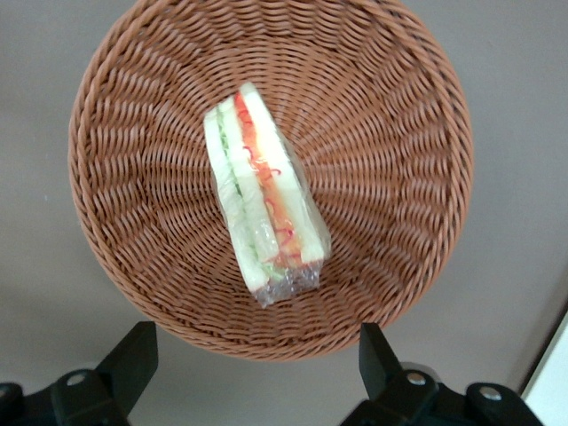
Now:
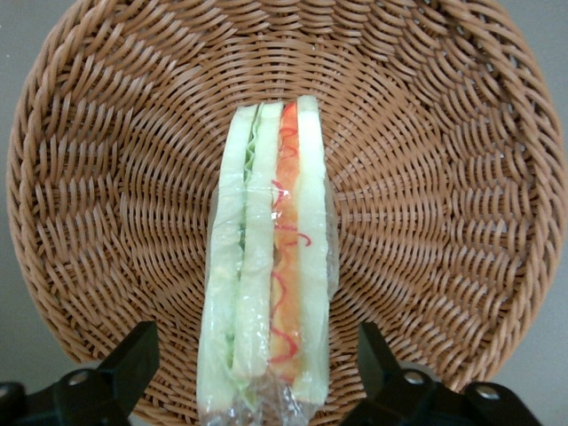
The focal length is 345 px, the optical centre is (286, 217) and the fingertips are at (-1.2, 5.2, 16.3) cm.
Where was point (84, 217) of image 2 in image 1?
[140, 238]
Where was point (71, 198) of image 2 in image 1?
[126, 227]
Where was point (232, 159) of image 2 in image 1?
[213, 147]
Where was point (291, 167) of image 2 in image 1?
[251, 133]
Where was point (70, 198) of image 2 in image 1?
[126, 228]
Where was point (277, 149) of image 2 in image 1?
[239, 127]
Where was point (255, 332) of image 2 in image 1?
[265, 235]
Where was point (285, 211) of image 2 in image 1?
[258, 161]
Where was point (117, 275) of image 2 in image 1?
[179, 270]
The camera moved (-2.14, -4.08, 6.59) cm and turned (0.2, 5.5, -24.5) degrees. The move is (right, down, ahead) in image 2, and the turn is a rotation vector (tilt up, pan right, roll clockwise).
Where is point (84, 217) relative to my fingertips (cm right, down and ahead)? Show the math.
Same point in image 1: (140, 238)
Lens distortion: small
With the camera's turn undone = (140, 238) rotated by (-0.2, -5.5, 24.5) degrees = (105, 168)
Parallax in y = 168 - 217 = -49 px
Pixels from centre = 168 - 217 = -49 px
Depth = (focal length · move down - pixels from centre · move ahead) / parallax = (345 · (-4.08) - (-49) · 6.59) / (-49) = (-1407.6 - (-322.91)) / (-49) = -1084.69 / (-49) = 22.1 cm
Right of the camera = (x - centre x) · depth / focal length = (84 - 286) · 22.1 / 345 = -12.9 cm
Down from the camera = (y - centre y) · depth / focal length = (217 - 217) · 22.1 / 345 = 0.0 cm
From the fingertips = (right, down, depth) - fingertips = (-12.9, 0.0, 22.1) - (-1.2, 5.2, 16.3) = (-11.7, -5.2, 5.8) cm
Is that point where the fingertips would close? no
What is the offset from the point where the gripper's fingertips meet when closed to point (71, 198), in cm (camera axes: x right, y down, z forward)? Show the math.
Same point in image 1: (126, 227)
Lens distortion: small
With the camera's turn undone = (126, 227) rotated by (-0.2, -5.5, 24.5) degrees = (96, 151)
Parallax in y = 151 - 198 = -47 px
Pixels from centre = 151 - 217 = -66 px
Depth = (focal length · move down - pixels from centre · move ahead) / parallax = (345 · (-4.08) - (-66) · 6.59) / (-47) = (-1407.6 - (-434.94)) / (-47) = -972.66 / (-47) = 20.7 cm
Right of the camera = (x - centre x) · depth / focal length = (71 - 286) · 20.7 / 345 = -12.9 cm
Down from the camera = (y - centre y) · depth / focal length = (198 - 217) · 20.7 / 345 = -1.1 cm
From the fingertips = (right, down, depth) - fingertips = (-12.9, -1.1, 20.7) - (-1.2, 5.2, 16.3) = (-11.7, -6.3, 4.4) cm
Is that point where the fingertips would close? no
